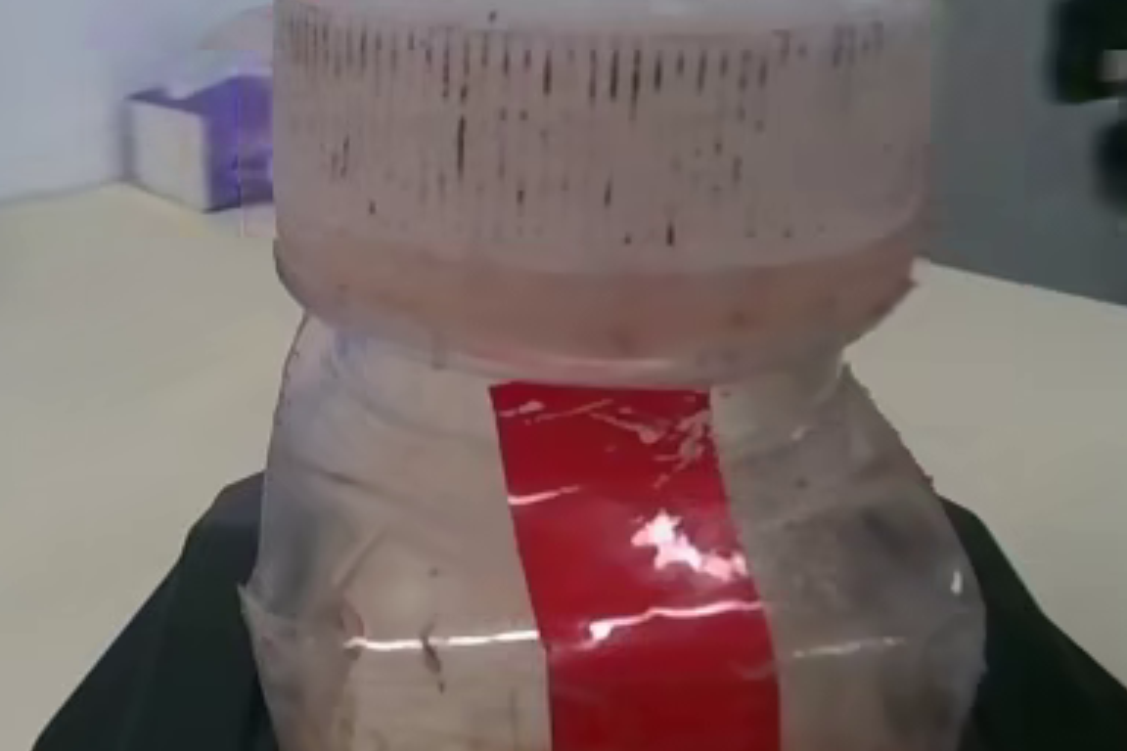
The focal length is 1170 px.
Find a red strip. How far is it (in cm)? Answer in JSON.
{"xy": [653, 620], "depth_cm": 5.7}
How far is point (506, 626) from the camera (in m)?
0.058
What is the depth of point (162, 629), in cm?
7.0
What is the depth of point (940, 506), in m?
0.070
